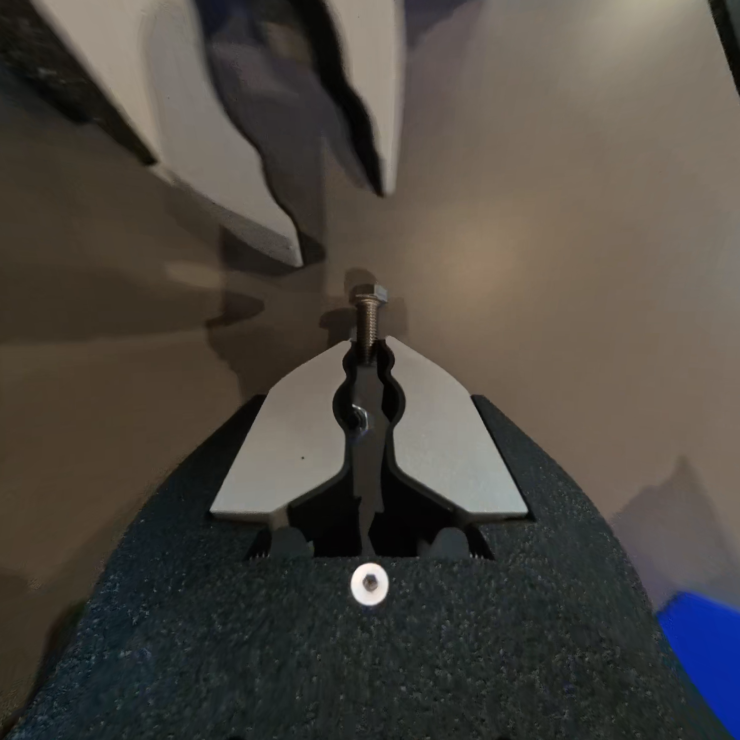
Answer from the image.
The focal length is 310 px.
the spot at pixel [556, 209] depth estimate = 8 inches
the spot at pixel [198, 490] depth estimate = 3 inches
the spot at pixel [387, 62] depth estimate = 4 inches
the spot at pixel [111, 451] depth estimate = 5 inches
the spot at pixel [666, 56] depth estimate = 9 inches
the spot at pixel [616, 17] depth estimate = 9 inches
